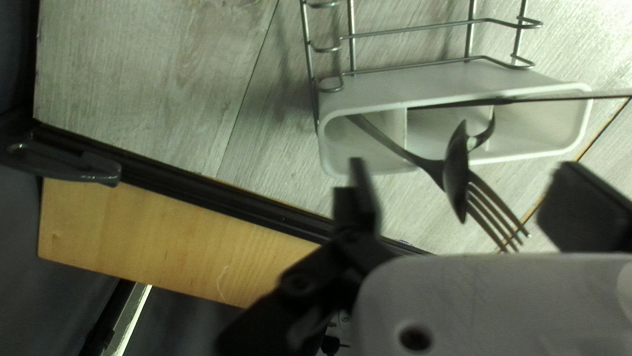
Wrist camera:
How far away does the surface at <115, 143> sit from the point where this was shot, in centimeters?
31
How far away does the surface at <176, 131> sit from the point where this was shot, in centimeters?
30
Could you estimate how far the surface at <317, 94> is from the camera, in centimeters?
28
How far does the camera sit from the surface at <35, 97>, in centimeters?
28
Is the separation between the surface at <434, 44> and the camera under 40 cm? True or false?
true
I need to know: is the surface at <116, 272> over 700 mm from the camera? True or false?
false
